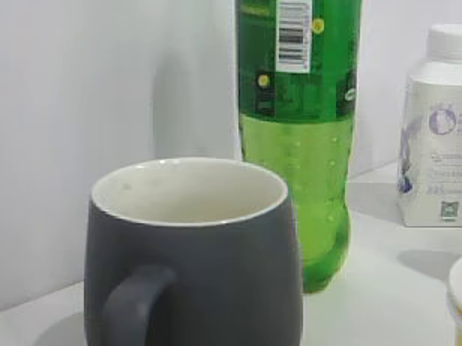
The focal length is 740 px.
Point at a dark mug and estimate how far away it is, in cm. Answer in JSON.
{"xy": [191, 289], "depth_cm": 26.3}
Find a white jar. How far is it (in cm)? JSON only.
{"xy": [455, 89], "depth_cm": 44.1}
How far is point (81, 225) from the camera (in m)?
0.396
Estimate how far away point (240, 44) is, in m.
0.351
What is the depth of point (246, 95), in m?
0.356
